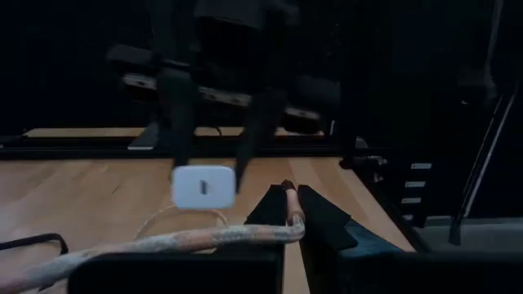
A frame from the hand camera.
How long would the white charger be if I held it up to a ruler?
42 mm
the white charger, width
29 mm
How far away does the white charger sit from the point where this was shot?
179 mm
